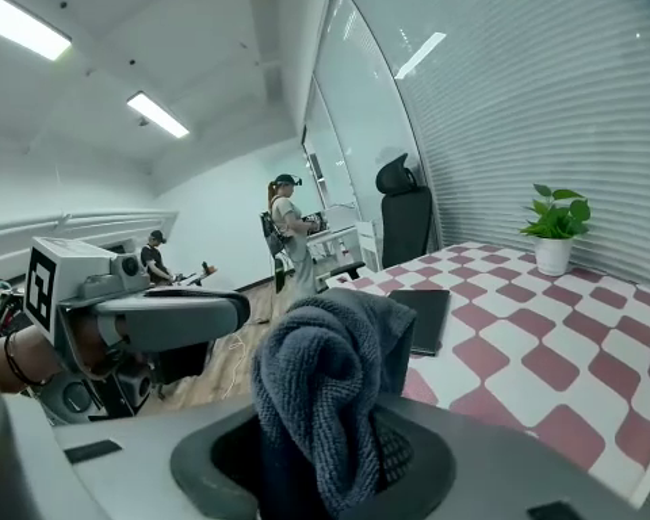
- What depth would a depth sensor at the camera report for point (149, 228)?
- Somewhere near 3.02 m.
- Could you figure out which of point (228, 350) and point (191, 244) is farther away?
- My answer is point (191, 244).
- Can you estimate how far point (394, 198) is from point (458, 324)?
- I get 0.93 m.
